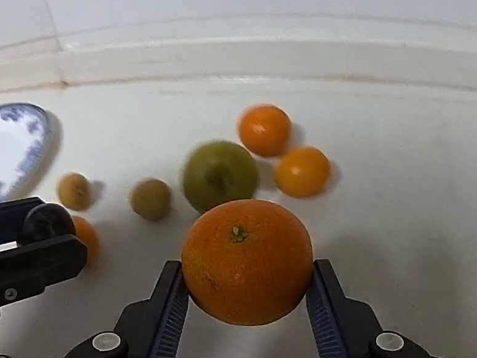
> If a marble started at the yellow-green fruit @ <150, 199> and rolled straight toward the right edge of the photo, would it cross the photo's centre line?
yes
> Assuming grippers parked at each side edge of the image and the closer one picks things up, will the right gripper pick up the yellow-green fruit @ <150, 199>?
no
